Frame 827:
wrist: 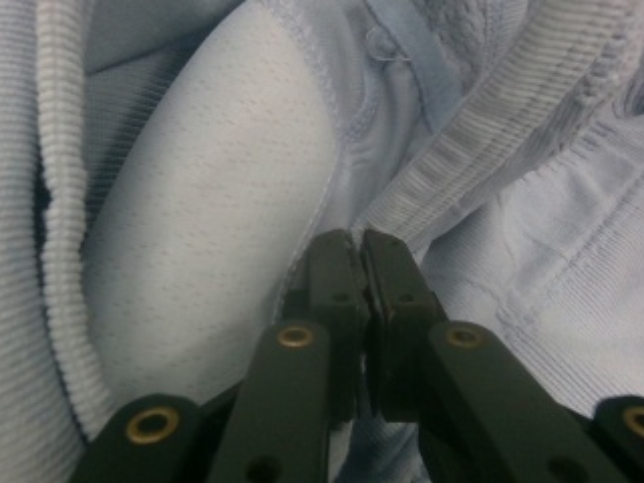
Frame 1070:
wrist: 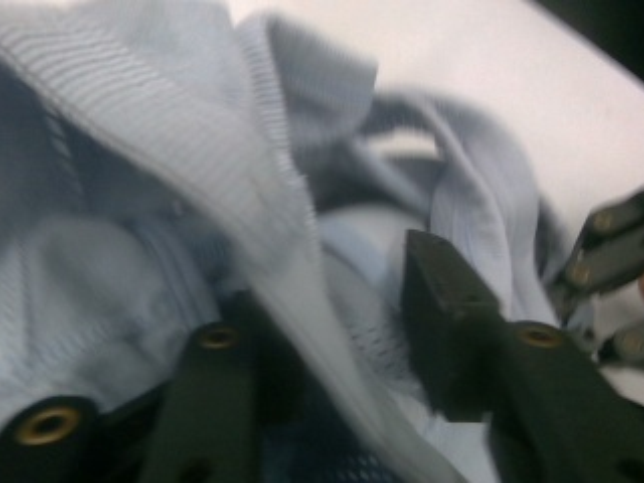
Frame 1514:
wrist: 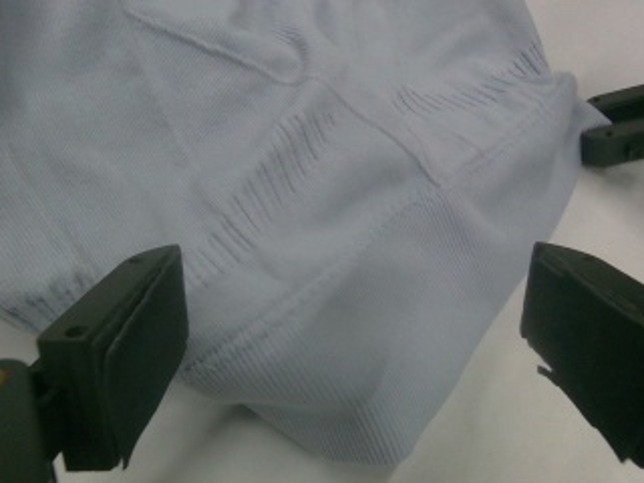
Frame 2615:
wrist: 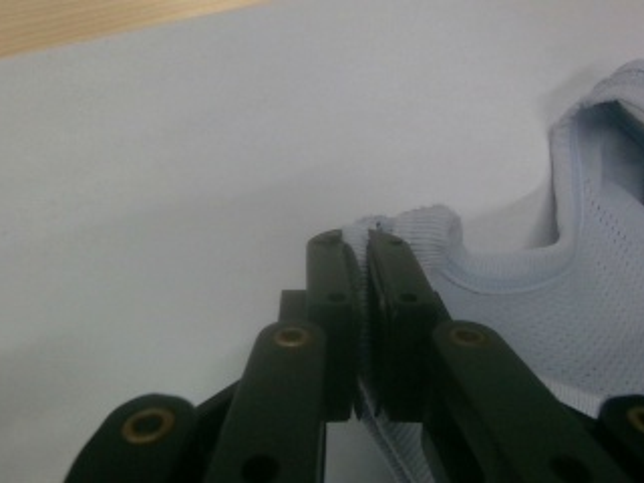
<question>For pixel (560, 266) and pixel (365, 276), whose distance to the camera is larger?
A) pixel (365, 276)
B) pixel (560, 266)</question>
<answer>B)</answer>
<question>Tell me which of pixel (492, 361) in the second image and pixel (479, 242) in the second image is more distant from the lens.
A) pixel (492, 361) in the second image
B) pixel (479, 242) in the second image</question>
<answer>B)</answer>
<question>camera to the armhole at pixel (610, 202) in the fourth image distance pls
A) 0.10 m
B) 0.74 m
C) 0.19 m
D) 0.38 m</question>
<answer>C)</answer>
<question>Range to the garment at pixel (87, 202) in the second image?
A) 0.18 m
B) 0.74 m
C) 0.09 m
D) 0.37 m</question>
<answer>C)</answer>
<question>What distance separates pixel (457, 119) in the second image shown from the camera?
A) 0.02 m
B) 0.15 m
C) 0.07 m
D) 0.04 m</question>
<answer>B)</answer>
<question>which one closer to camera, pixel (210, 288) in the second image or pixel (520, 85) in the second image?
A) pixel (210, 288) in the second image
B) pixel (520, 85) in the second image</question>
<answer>A)</answer>
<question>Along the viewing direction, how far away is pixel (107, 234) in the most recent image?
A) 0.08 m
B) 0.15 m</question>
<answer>B)</answer>
